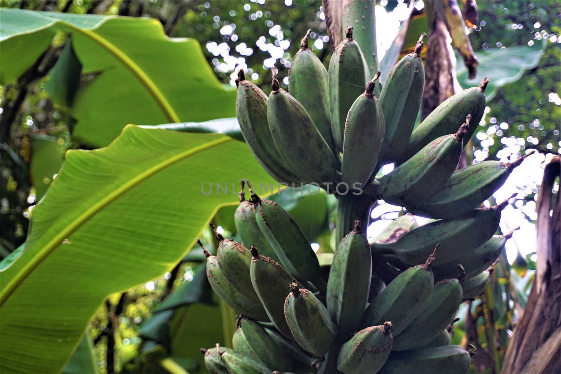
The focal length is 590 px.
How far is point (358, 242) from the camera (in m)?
0.574
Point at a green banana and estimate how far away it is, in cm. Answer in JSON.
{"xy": [444, 235], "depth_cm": 59.5}
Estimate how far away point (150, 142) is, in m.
0.858
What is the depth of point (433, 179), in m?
0.579
